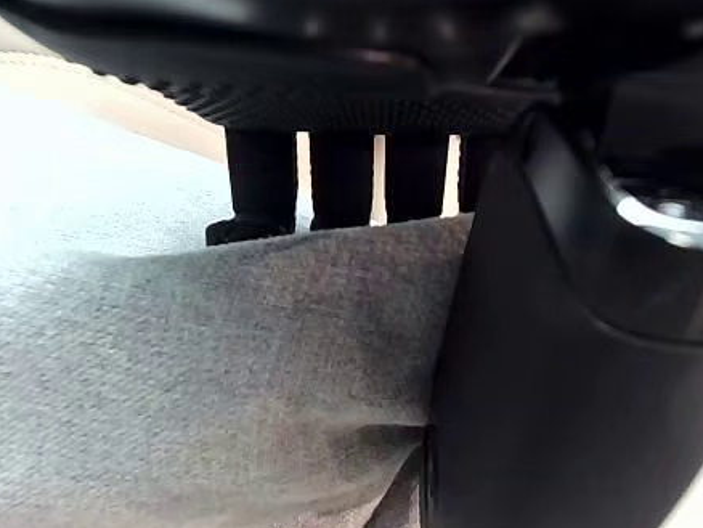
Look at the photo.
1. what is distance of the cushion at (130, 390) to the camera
approximately 7.4 centimetres
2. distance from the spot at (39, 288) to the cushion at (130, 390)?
approximately 2.4 centimetres
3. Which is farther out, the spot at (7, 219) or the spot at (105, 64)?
the spot at (7, 219)
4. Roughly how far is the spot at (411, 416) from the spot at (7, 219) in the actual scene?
approximately 8.6 centimetres
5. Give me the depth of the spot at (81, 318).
approximately 7.8 centimetres
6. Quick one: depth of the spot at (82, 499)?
approximately 7.6 centimetres
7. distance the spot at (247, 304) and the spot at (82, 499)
approximately 3.9 centimetres
